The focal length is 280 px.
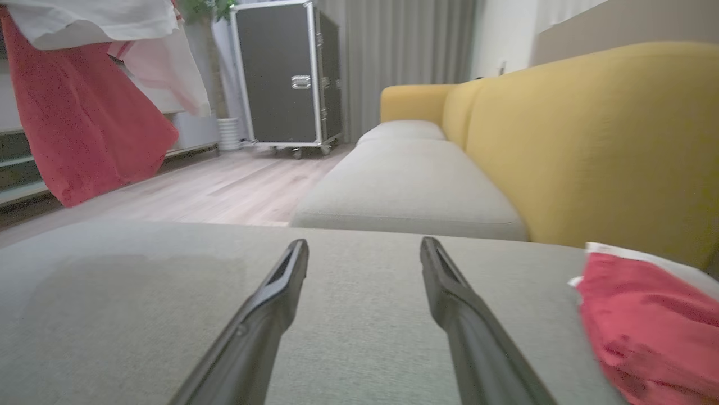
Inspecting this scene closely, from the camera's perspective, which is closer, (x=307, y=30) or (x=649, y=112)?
(x=649, y=112)

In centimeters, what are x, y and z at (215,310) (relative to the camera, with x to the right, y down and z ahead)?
(-14.7, 8.7, 27.9)

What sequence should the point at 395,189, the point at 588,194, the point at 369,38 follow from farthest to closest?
the point at 369,38 > the point at 395,189 > the point at 588,194

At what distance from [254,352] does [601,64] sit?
694 millimetres

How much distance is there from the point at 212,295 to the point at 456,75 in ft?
12.00

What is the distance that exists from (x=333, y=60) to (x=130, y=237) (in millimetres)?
2986

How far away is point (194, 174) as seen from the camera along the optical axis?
2.28 meters

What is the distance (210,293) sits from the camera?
0.30 m

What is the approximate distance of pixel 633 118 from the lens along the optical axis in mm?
432

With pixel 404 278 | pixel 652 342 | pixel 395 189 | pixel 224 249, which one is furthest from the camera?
pixel 395 189

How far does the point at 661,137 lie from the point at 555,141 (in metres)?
0.17

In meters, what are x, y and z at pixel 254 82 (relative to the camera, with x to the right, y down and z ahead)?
(-0.957, -1.292, 2.483)

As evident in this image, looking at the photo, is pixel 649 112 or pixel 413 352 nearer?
pixel 413 352

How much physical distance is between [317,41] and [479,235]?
2448 millimetres

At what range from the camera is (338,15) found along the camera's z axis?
312.4cm

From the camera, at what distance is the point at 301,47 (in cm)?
231.5

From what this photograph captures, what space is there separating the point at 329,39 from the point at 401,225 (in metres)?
2.76

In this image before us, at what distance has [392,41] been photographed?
314.5 cm

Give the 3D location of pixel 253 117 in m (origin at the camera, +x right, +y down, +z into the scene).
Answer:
(-1.010, -1.020, 2.618)

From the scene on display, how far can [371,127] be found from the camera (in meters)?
3.56

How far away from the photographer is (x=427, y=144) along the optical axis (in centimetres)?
130.4

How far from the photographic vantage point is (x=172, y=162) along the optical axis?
2.71m

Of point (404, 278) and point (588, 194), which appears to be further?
point (588, 194)
